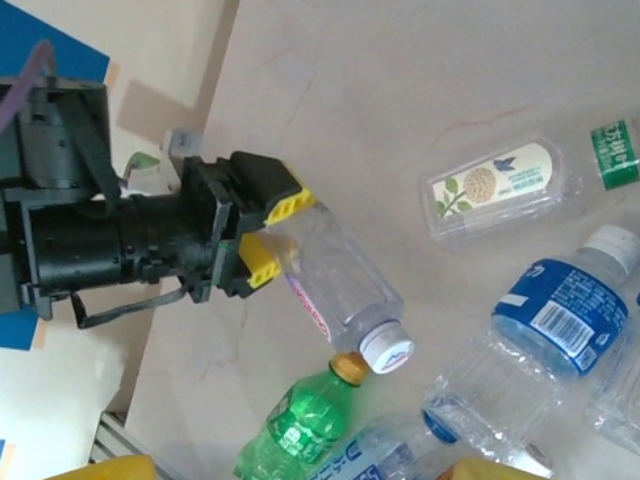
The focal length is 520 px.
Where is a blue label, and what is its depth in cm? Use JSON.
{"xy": [557, 300], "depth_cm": 28.9}
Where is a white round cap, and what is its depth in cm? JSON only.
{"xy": [385, 349], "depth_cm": 32.4}
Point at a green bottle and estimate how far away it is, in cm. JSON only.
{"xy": [313, 416], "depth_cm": 41.5}
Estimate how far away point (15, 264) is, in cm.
27.7
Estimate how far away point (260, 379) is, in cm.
54.5
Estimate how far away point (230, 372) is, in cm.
58.3
